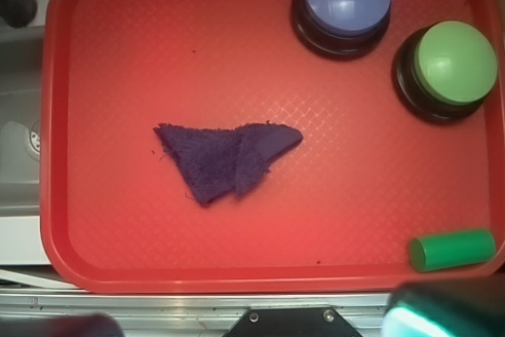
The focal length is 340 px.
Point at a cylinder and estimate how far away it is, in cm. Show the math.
Location: (451, 251)
Edges: (409, 256), (494, 243)
Apparent size = sqrt((494 - 409)^2 + (256 - 243)^2) = 86 px
True size: about 7.1 cm
Distance from the camera = focal length * true size / apparent size = 340 * 7.1 / 86 = 28.1 cm
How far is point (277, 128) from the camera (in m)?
0.285
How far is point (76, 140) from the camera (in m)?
0.290
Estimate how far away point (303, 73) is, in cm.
29.6
